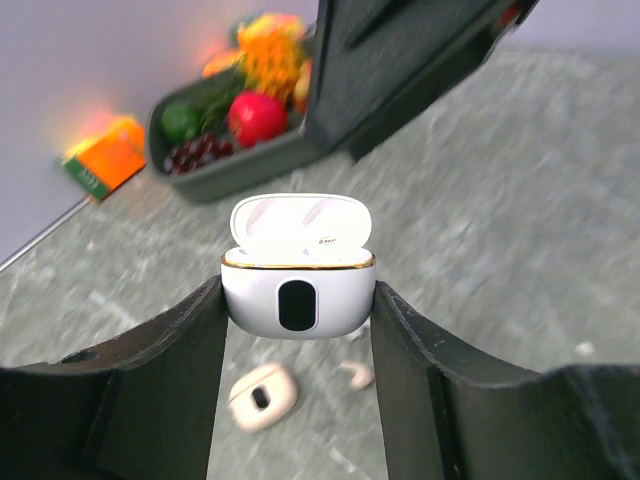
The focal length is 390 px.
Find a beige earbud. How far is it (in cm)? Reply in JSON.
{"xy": [363, 375], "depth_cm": 31.2}
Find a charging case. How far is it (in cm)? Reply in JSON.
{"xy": [298, 277], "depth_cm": 12.6}
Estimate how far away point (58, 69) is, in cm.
54.5
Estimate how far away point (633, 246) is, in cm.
33.6
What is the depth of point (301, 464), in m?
0.294
